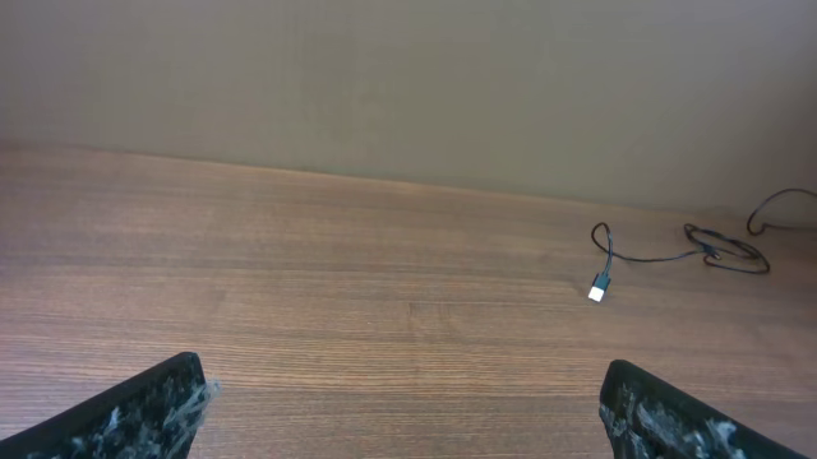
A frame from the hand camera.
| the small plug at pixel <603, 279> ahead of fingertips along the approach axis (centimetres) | 31.2 |
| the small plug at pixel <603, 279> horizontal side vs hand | right |
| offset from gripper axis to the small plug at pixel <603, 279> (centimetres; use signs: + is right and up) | 21.2, -17.5 |
